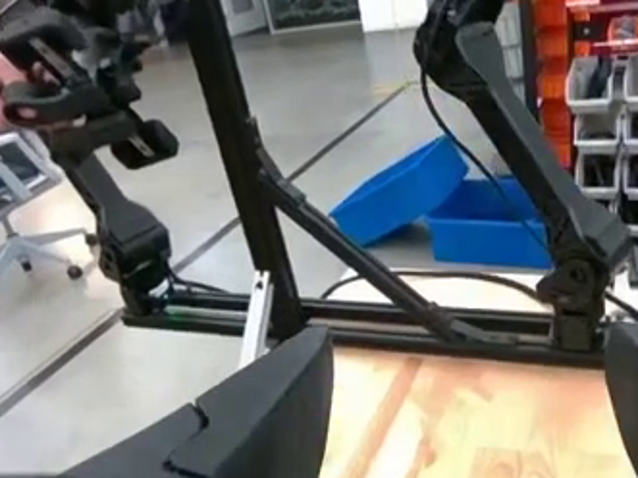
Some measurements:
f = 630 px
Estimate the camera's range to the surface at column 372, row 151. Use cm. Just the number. 397
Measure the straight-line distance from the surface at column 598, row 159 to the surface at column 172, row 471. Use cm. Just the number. 237
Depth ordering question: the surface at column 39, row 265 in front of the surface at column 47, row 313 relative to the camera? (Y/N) N.
